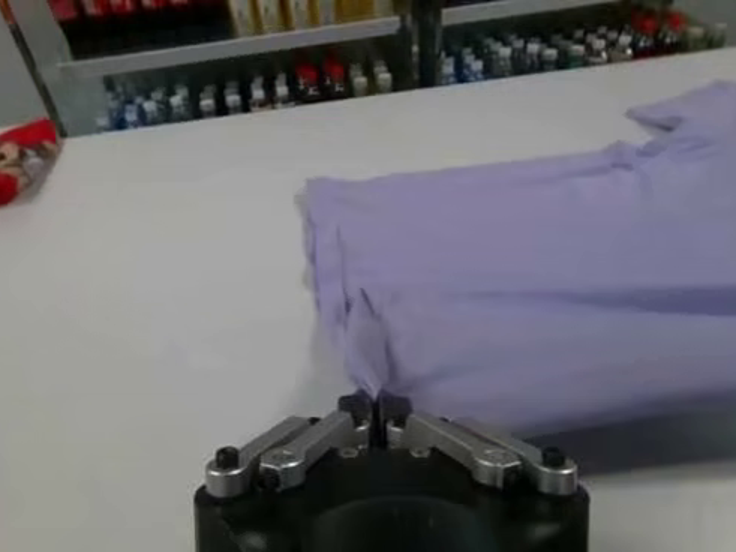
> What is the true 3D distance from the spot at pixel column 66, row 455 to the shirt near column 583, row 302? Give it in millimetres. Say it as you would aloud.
three hundred fourteen millimetres
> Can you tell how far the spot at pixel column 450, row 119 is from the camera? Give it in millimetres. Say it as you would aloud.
five hundred sixty-three millimetres
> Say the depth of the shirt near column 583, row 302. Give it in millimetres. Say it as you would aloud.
three hundred seven millimetres
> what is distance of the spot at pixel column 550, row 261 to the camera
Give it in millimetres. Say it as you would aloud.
three hundred forty-three millimetres
